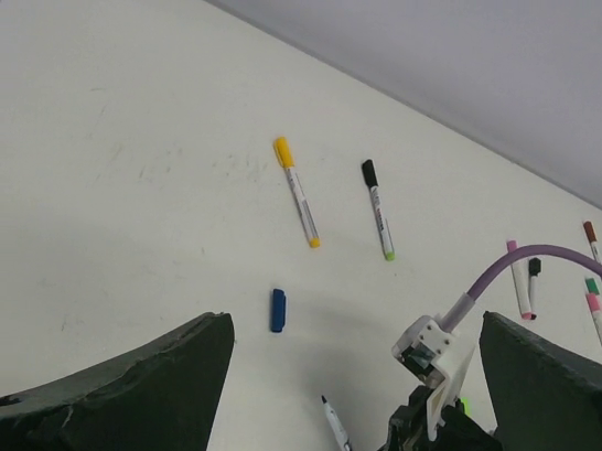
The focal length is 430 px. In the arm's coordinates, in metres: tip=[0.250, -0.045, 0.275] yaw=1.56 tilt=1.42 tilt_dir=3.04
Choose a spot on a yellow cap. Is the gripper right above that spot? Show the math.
Yellow cap: at (285, 157)
Going straight down, the gripper lands at: (196, 428)
Offset right in the image: about 0.041 m
Offset up in the image: about 0.301 m
Image right, in the arm's axes = (cos(yaw), sin(yaw)) = (cos(1.56), sin(1.56)) = (0.011, 1.000)
Image up, in the arm's axes = (-sin(yaw), cos(yaw)) = (-1.000, 0.011)
Move = offset right * image right + offset up * image up = 0.041 * (0.011, 1.000) + 0.301 * (-1.000, 0.011) = (-0.301, 0.044) m
Target = tip + move = (0.250, -0.045) + (-0.301, 0.044) = (-0.051, -0.001) m
Distance to move = sqrt((-0.301)^2 + 0.044^2) = 0.304 m
Lined up (within 0.02 m)? 0.304 >= 0.02, so no
